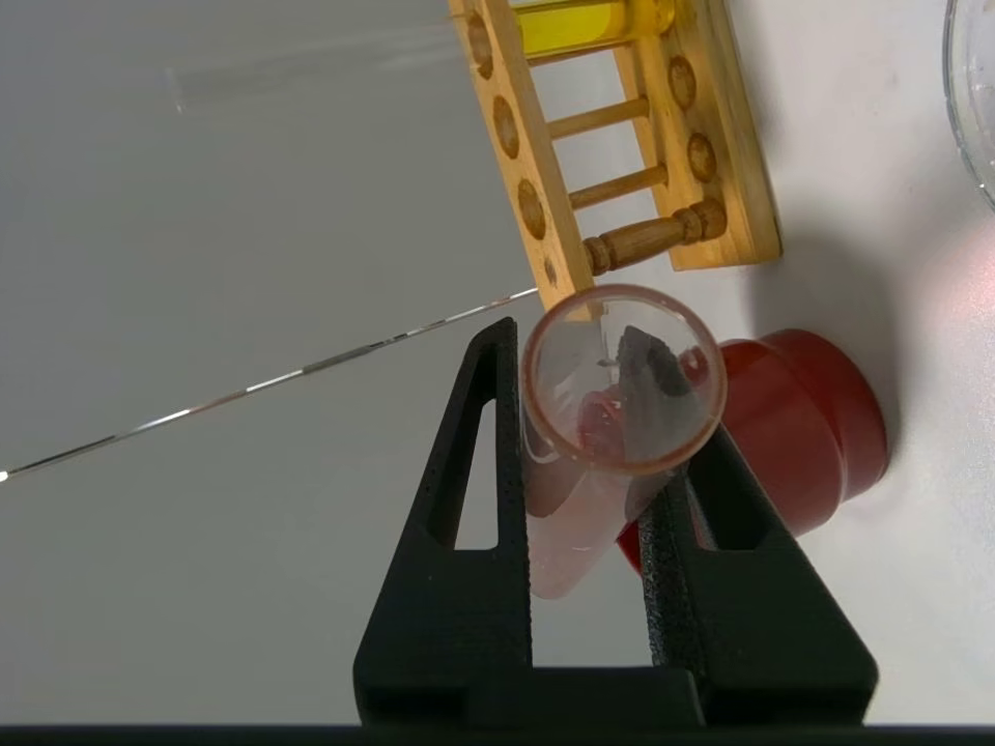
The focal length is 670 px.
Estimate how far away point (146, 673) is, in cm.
41.9
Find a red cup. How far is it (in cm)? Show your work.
Pixel: (802, 418)
Edge pixels: (757, 340), (851, 497)
Size in pixels = sqrt((851 - 757)^2 + (497 - 340)^2) = 183 px
Physical size: about 6.5 cm
Distance from the camera = focal length * physical size / size in pixels = 670 * 6.5 / 183 = 23.8 cm
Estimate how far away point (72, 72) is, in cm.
37.2
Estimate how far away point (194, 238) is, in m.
0.399
